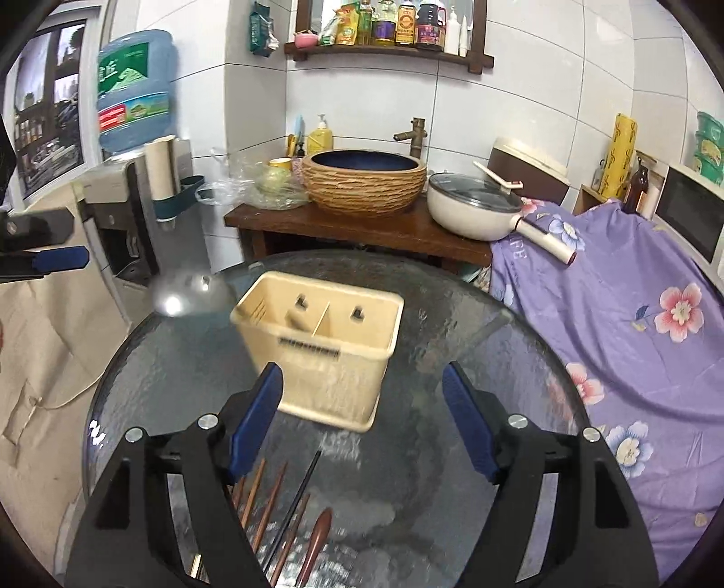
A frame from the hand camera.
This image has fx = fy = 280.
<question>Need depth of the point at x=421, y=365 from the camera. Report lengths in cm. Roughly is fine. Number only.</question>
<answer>39</answer>
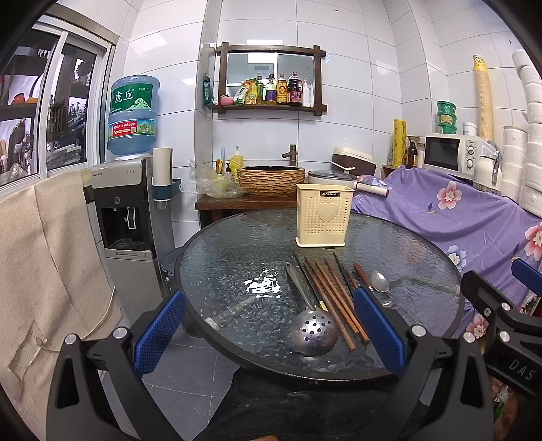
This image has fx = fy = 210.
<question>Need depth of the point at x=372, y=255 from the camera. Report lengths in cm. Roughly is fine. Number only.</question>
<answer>50</answer>
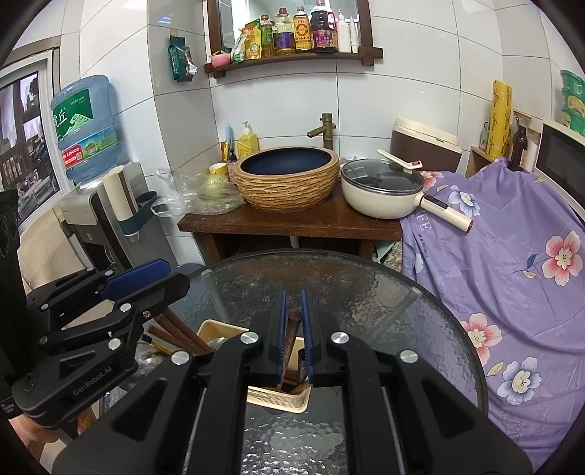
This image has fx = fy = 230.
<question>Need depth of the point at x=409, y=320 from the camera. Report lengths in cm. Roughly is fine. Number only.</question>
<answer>40</answer>
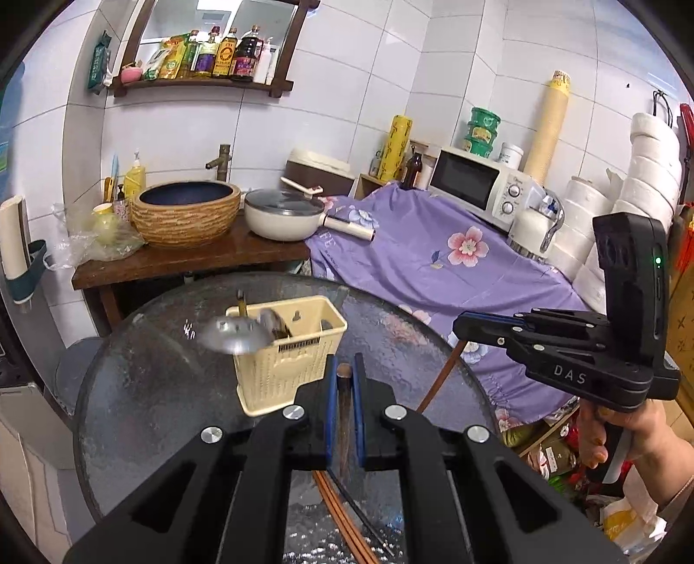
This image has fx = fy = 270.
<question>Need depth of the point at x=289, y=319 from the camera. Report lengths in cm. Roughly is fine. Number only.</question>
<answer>37</answer>
